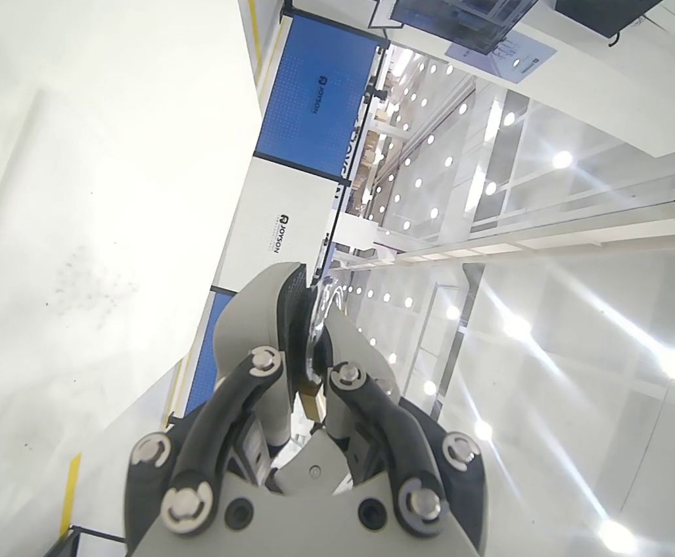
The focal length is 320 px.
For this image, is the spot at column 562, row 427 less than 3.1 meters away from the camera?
no
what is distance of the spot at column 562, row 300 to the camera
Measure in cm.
Depth: 639.3 centimeters.
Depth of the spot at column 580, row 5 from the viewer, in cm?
Close to 229.8 centimeters.
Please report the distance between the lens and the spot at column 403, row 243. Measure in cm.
It's roughly 831.2 centimeters from the lens.
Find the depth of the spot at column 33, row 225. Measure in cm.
It's 18.5 centimeters away.
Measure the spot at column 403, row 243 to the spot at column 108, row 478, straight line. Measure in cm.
Roughly 747.8 centimeters.
